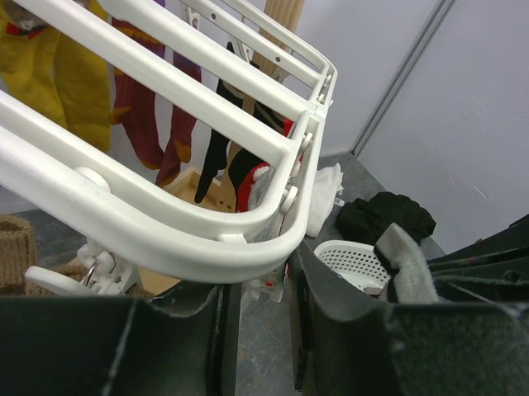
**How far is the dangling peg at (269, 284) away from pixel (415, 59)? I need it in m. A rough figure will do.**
approximately 0.91 meters

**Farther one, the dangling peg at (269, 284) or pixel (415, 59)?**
pixel (415, 59)

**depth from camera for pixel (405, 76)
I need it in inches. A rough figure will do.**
approximately 35 inches

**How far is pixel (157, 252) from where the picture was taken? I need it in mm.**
approximately 84 millimeters

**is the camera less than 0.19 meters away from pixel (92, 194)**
yes

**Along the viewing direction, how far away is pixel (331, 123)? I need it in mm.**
approximately 936 millimeters

